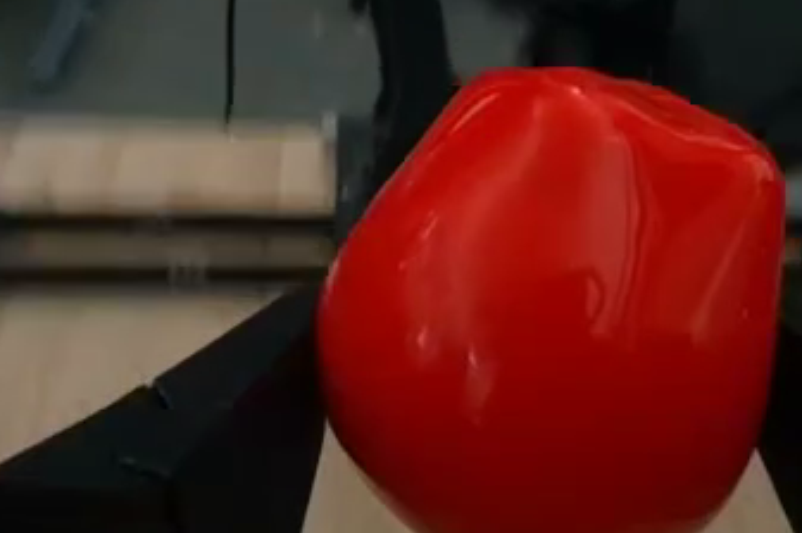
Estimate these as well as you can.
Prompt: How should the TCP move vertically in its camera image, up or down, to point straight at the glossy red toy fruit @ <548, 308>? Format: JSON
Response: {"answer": "up"}

